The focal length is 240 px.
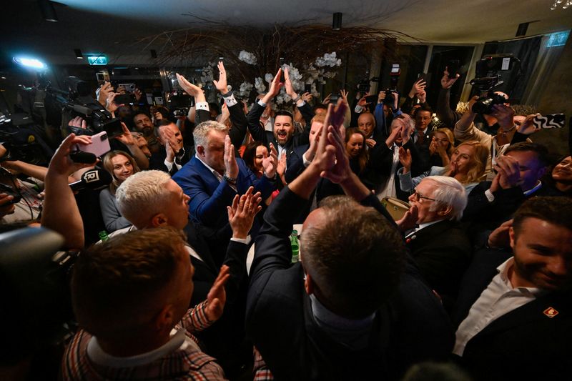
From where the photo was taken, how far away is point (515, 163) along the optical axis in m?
1.65

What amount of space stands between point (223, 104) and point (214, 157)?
85.9 inches

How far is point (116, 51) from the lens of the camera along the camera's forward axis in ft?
17.4

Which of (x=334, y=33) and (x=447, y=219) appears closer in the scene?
(x=447, y=219)

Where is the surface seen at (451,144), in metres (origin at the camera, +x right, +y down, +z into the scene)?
(2.05, -0.57, 2.99)

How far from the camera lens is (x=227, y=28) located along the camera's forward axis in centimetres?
338

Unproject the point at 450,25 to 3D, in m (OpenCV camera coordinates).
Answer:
(2.89, -2.91, 4.27)

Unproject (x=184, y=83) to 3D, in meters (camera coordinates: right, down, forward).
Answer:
(-1.09, -1.15, 2.62)

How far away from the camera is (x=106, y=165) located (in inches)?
81.0

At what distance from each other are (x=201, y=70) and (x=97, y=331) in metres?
4.20

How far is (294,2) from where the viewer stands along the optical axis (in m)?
2.65

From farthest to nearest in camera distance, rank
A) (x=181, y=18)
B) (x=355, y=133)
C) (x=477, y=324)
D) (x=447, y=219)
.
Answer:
(x=181, y=18)
(x=355, y=133)
(x=447, y=219)
(x=477, y=324)

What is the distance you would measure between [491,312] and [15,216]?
278 cm

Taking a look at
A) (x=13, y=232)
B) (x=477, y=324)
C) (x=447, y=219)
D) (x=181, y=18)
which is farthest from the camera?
(x=181, y=18)

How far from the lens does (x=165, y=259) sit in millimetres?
695

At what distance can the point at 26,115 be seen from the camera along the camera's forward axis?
1.98 m

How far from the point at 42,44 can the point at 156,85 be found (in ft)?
6.24

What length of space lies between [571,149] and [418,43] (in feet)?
20.0

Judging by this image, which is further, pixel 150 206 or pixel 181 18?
pixel 181 18

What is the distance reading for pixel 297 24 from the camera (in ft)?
11.4

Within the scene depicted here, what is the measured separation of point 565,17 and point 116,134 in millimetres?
7011

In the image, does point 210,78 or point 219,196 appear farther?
point 210,78

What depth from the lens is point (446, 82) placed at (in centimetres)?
354
